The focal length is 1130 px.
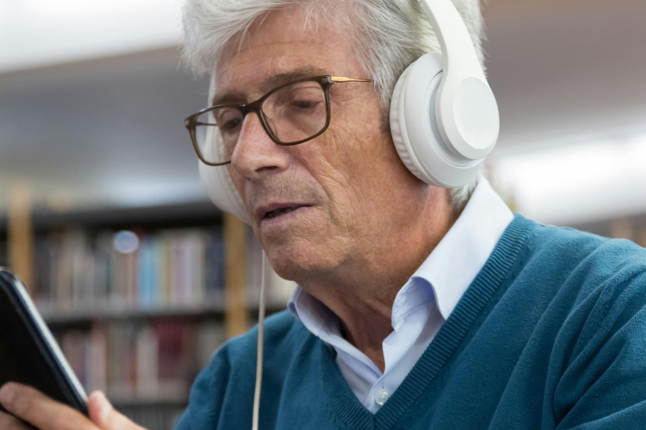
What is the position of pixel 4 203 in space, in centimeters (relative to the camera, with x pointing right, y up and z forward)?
(-216, 8, 762)

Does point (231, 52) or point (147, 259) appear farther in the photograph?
point (147, 259)

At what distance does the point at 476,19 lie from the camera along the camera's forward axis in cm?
124

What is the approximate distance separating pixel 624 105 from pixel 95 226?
11.7 feet

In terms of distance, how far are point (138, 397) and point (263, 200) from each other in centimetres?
360

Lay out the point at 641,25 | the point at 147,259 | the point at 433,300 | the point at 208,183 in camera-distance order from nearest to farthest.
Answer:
the point at 433,300 < the point at 208,183 < the point at 147,259 < the point at 641,25

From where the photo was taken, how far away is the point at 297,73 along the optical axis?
1.14 m

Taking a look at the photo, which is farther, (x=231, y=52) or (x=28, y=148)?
(x=28, y=148)

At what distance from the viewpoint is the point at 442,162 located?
1.12 m

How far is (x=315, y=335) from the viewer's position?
1225 mm

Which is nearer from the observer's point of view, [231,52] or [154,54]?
[231,52]

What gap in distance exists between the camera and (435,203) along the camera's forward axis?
1.21m

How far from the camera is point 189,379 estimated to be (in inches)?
181

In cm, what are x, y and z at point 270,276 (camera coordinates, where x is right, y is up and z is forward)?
(-22, -25, 463)

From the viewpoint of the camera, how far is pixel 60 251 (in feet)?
15.5

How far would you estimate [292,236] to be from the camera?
1.14 meters

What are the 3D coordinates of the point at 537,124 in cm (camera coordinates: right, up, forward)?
(135, 57, 721)

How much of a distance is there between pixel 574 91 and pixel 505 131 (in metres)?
0.77

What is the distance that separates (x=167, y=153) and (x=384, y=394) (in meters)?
6.22

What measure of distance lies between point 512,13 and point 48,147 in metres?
3.34

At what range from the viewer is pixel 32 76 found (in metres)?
5.30

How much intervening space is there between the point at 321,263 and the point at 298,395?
162mm

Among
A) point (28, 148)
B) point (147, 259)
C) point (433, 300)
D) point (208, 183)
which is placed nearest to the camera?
point (433, 300)
